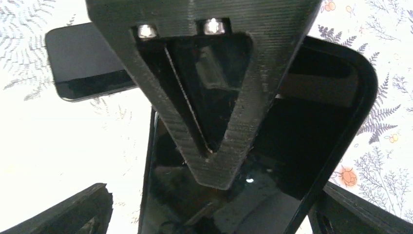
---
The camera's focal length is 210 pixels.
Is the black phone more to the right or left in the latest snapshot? left
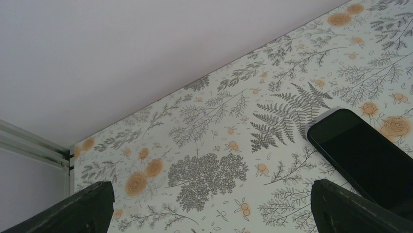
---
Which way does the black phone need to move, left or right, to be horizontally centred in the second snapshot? left
